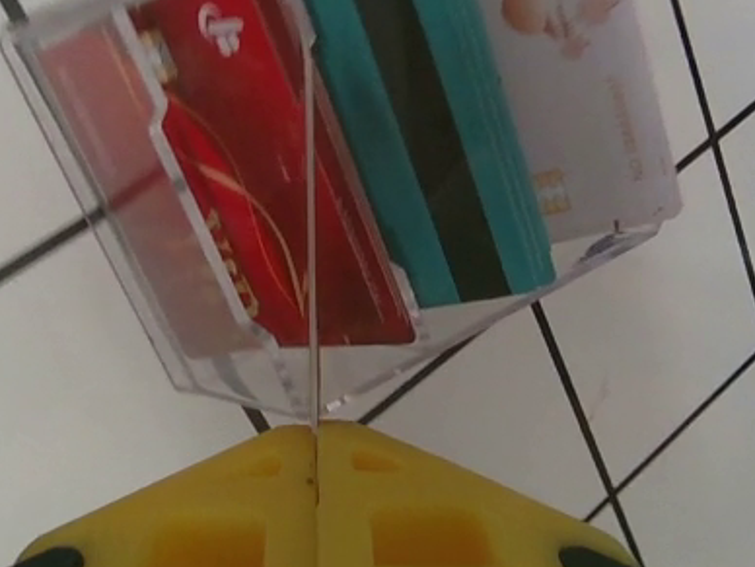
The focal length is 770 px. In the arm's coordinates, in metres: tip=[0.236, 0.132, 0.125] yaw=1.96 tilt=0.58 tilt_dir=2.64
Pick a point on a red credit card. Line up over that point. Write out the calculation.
Red credit card: at (228, 57)
Where the gripper would land: (106, 279)
Error right in the image ≈ 0.018 m
Error up in the image ≈ 0.053 m
Image right, in the arm's axes = (cos(yaw), sin(yaw)) = (cos(1.96), sin(1.96)) = (-0.379, 0.925)
Image up, in the arm's axes = (-sin(yaw), cos(yaw)) = (-0.925, -0.379)
Move = error right × image right + error up × image up = 0.018 × (-0.379, 0.925) + 0.053 × (-0.925, -0.379) = (-0.056, -0.003) m
Target = tip + move = (0.236, 0.132) + (-0.056, -0.003) = (0.180, 0.129) m
Length of the move = √((-0.056)² + (-0.003)²) = 0.056 m
Lined up before moving (within 0.02 m)? 0.056 ≥ 0.02, so no
